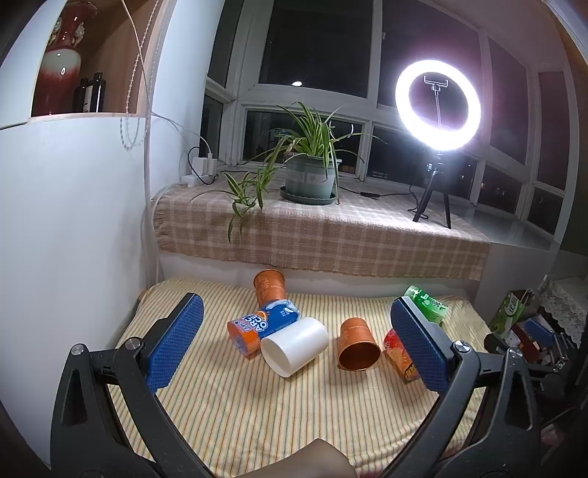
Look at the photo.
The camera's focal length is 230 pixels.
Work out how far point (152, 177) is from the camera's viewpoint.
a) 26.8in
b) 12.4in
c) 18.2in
c

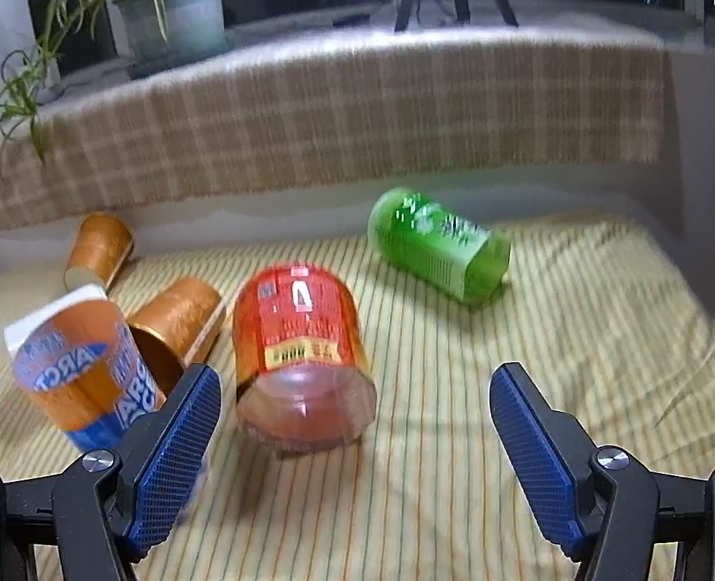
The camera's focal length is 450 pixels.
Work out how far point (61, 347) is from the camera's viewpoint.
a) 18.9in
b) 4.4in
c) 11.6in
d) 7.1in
d

